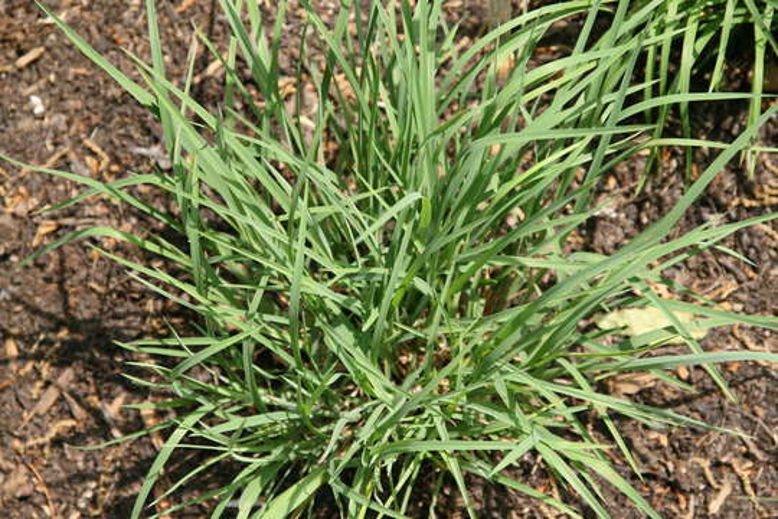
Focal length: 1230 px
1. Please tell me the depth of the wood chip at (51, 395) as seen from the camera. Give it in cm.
74.0 cm
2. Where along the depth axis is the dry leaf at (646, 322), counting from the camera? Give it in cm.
72.1 cm
